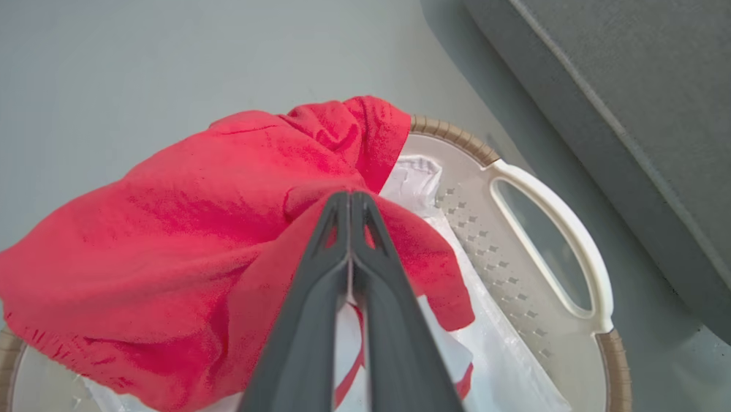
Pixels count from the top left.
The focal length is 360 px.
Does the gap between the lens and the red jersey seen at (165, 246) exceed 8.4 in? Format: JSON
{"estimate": false}
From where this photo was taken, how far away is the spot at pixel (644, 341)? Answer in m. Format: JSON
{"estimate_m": 0.403}
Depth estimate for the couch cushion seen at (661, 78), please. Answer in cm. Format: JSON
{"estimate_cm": 25.8}
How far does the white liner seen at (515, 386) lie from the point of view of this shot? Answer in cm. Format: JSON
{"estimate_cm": 24.9}
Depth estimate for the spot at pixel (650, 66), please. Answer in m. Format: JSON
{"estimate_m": 0.260}
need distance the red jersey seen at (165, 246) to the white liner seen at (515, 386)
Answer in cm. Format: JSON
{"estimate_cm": 23.6}
